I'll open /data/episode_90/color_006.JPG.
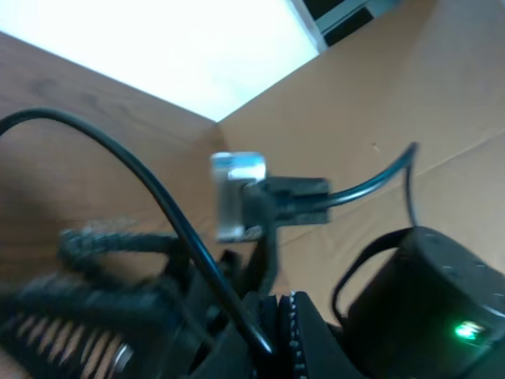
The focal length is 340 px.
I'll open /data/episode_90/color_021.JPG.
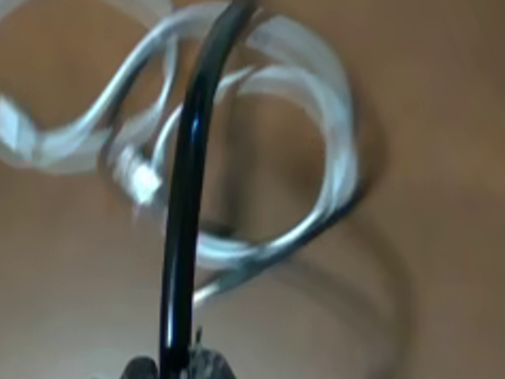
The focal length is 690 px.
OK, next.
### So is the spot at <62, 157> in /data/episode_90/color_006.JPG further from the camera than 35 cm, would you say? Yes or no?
yes

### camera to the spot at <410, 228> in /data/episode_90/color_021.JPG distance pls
30.9 cm

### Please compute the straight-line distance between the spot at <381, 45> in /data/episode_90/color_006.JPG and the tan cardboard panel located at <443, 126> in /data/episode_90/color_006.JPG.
26.7 cm

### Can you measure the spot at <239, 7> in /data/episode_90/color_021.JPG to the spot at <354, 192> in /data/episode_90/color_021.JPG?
10.4 cm

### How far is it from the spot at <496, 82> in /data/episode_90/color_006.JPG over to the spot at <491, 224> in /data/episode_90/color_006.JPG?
32.9 cm

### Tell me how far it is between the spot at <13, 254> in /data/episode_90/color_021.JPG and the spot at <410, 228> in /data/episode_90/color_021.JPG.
18.7 cm

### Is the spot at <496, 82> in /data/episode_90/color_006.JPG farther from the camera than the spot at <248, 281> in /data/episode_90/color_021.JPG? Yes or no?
yes

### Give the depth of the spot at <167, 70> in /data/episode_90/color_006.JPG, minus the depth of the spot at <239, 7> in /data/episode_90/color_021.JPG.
41.2 cm

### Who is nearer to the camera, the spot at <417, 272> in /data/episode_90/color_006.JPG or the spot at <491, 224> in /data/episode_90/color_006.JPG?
the spot at <417, 272> in /data/episode_90/color_006.JPG

